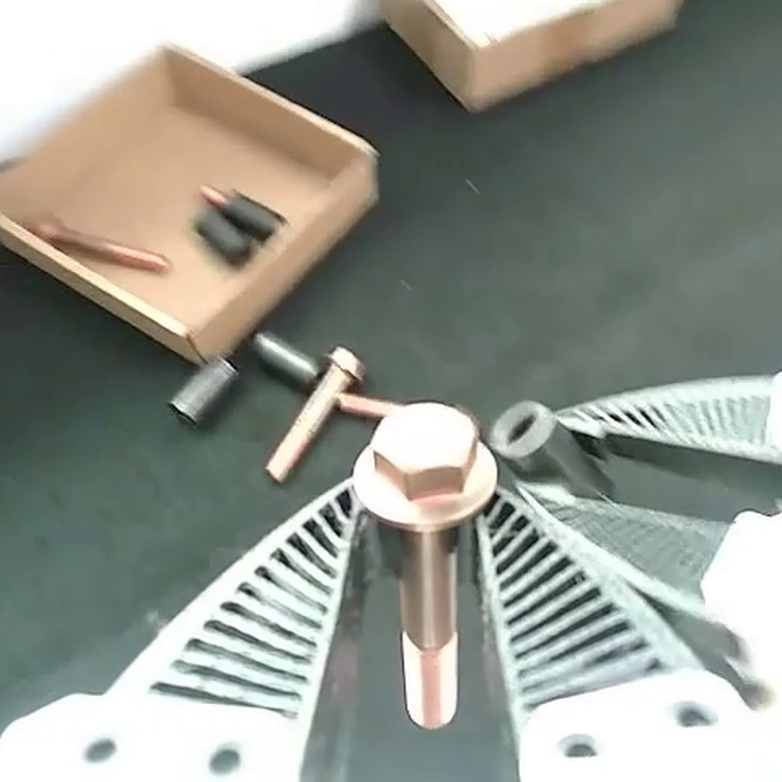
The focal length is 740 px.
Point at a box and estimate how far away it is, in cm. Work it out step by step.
Pixel: (281, 245)
Edge pixels: (65, 118), (308, 270)
Size in the image = sqrt((308 - 65)^2 + (270 - 118)^2) = 287 px
Actual size ≈ 16.3 cm
Distance = focal length * actual size / size in the image = 740 * 16.3 / 287 = 42.0 cm
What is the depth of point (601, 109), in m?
0.533
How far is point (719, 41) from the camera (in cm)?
58.8
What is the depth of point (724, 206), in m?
0.502
